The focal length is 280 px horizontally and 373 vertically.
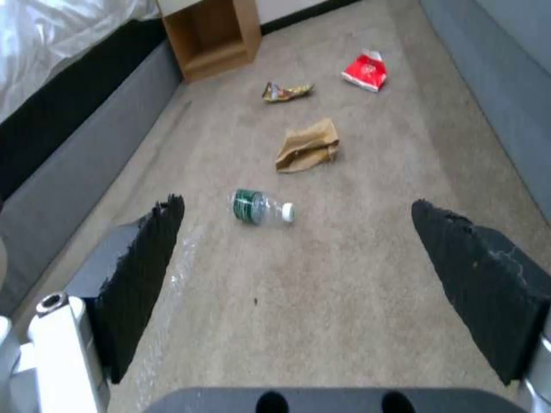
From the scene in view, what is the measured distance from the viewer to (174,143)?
1149 millimetres

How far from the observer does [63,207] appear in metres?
0.915

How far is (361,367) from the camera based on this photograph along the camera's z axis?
1.395 ft

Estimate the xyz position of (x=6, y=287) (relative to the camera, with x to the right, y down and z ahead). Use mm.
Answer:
(-742, 166, 766)

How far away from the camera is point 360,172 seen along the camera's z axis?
2.271 feet

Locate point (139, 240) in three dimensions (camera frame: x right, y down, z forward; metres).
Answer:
(-0.043, 0.008, 0.087)

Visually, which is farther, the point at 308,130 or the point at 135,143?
the point at 135,143

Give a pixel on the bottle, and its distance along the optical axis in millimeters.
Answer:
(260, 207), 659 millimeters

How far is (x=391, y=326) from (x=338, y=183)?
0.310m

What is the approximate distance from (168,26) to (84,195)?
0.815m

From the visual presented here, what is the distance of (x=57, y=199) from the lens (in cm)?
89.7

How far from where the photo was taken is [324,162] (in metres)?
0.761

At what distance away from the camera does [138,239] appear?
86 mm

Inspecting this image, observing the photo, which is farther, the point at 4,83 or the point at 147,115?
the point at 147,115

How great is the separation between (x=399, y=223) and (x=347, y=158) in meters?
0.225

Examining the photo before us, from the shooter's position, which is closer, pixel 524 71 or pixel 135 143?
pixel 524 71

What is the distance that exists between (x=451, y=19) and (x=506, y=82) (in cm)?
36.0

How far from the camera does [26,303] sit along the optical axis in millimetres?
783
